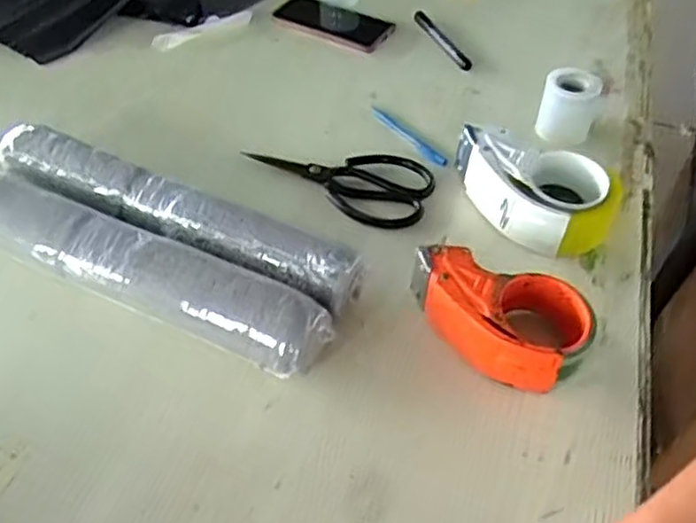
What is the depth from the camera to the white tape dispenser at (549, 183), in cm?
69.0
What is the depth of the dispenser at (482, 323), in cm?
59.3
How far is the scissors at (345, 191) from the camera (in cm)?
74.6
